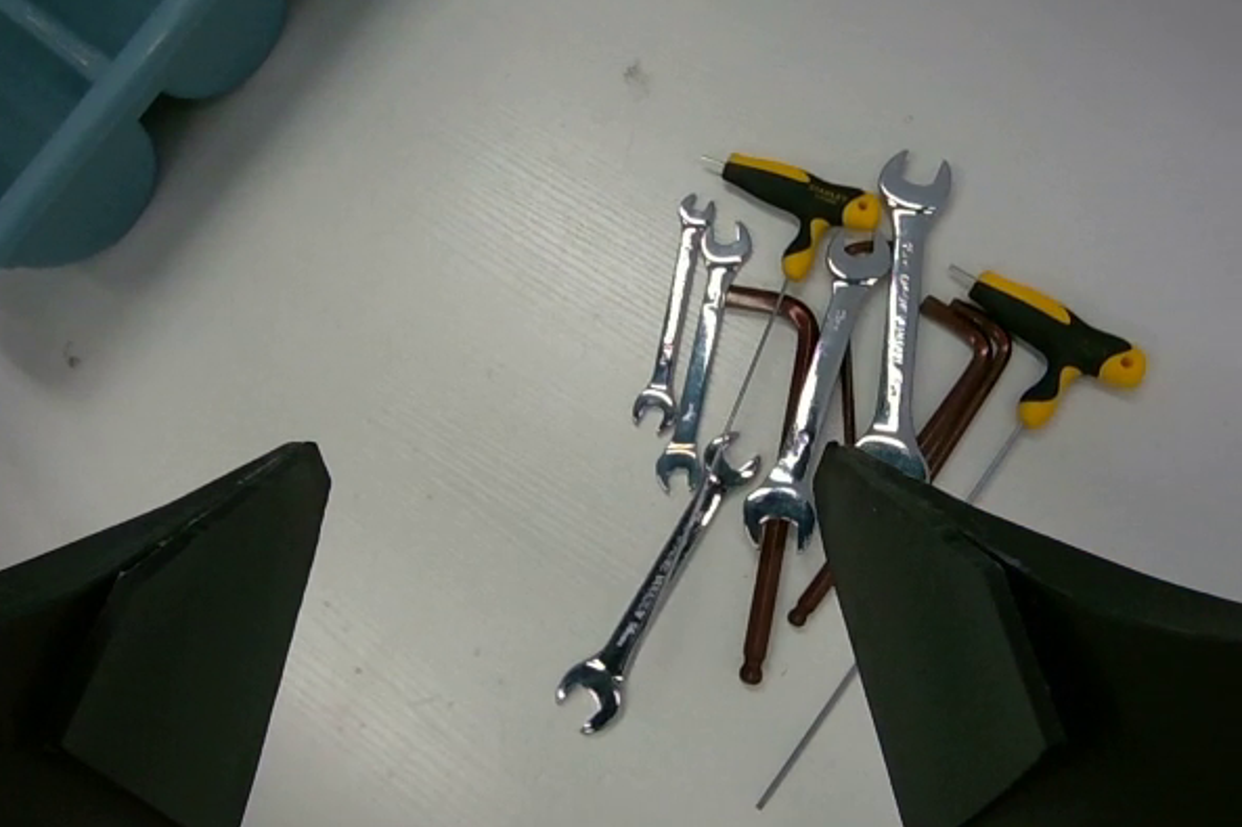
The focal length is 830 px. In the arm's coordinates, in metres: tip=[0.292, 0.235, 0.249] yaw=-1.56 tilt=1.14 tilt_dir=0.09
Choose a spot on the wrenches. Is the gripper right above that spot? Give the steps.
Wrenches: pixel (899, 319)
Spot straight below the gripper: (669, 532)
Gap right in the image ≈ 0.109 m
Gap up in the image ≈ 0.093 m
Image right, in the arm's axes = (cos(yaw), sin(yaw)) = (cos(-1.56), sin(-1.56)) = (0.011, -1.000)
Image up, in the arm's axes = (-sin(yaw), cos(yaw)) = (1.000, 0.011)
Move = gap right · image right + gap up · image up = 0.109 · (0.011, -1.000) + 0.093 · (1.000, 0.011) = (0.094, -0.108) m
New position = tip + move = (0.292, 0.235) + (0.094, -0.108) = (0.386, 0.127) m
Distance to move = √(0.094² + (-0.108)²) = 0.143 m
Lined up (within 0.02 m)? 0.143 ≥ 0.02, so no
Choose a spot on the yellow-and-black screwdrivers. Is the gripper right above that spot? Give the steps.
Yellow-and-black screwdrivers: pixel (1044, 340)
Spot straight below the gripper: (669, 532)
Gap right in the image ≈ 0.168 m
Gap up in the image ≈ 0.078 m
Image right, in the arm's axes = (cos(yaw), sin(yaw)) = (cos(-1.56), sin(-1.56)) = (0.011, -1.000)
Image up, in the arm's axes = (-sin(yaw), cos(yaw)) = (1.000, 0.011)
Move = gap right · image right + gap up · image up = 0.168 · (0.011, -1.000) + 0.078 · (1.000, 0.011) = (0.080, -0.167) m
New position = tip + move = (0.292, 0.235) + (0.080, -0.167) = (0.372, 0.068) m
Distance to move = √(0.080² + (-0.167)²) = 0.185 m
Lined up (within 0.02 m)? 0.185 ≥ 0.02, so no
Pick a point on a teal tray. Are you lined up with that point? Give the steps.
Teal tray: pixel (101, 162)
Spot straight below the gripper: (669, 532)
Gap right in the image ≈ -0.280 m
Gap up in the image ≈ 0.188 m
Image right, in the arm's axes = (cos(yaw), sin(yaw)) = (cos(-1.56), sin(-1.56)) = (0.011, -1.000)
Image up, in the arm's axes = (-sin(yaw), cos(yaw)) = (1.000, 0.011)
Move = gap right · image right + gap up · image up = -0.280 · (0.011, -1.000) + 0.188 · (1.000, 0.011) = (0.185, 0.282) m
New position = tip + move = (0.292, 0.235) + (0.185, 0.282) = (0.477, 0.517) m
Distance to move = √(0.185² + 0.282²) = 0.337 m
Lined up (within 0.02 m)? 0.337 ≥ 0.02, so no
